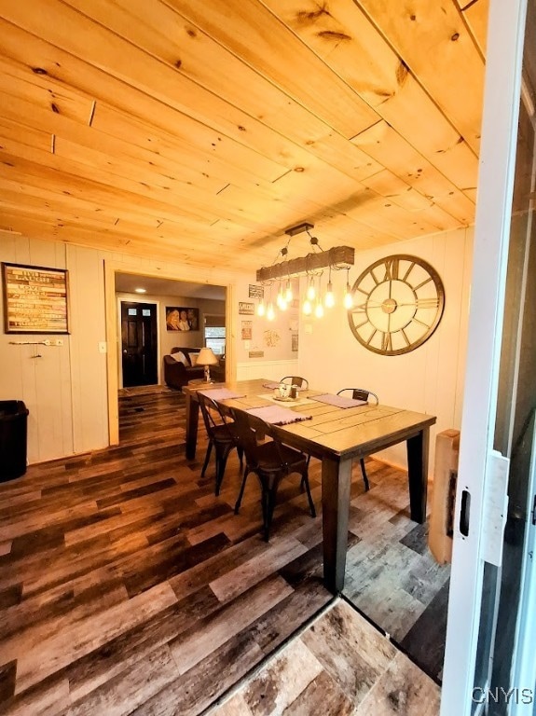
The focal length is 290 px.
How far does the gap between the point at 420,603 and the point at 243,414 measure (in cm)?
141

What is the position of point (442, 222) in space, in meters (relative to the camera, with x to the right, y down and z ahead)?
(1.47, -1.15, 2.41)

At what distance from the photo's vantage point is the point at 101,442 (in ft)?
11.1

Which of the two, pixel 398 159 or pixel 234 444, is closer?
pixel 398 159

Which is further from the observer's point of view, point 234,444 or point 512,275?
point 234,444

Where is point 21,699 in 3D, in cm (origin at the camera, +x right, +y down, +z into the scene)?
(-93, 129, 108)

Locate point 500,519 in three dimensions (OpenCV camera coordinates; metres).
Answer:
(0.48, 0.34, 0.59)

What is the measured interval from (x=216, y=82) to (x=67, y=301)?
2870 mm

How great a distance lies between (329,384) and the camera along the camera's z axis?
148 inches

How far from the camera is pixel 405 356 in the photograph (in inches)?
116

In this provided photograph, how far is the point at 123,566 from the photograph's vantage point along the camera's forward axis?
1.70 m

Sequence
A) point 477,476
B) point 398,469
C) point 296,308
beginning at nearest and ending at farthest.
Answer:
1. point 477,476
2. point 398,469
3. point 296,308

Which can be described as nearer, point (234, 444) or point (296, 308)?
point (234, 444)

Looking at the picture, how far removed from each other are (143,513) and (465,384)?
7.86 feet

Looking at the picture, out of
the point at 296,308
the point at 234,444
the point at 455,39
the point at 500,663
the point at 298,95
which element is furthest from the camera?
the point at 296,308

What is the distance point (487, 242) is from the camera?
579 millimetres

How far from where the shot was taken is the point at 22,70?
1.02 meters

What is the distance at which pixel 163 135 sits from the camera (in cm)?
134

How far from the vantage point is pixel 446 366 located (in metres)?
2.66

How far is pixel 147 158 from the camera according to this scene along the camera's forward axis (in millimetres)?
1521

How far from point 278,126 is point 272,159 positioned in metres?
0.25

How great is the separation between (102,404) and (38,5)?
329 centimetres

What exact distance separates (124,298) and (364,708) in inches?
303
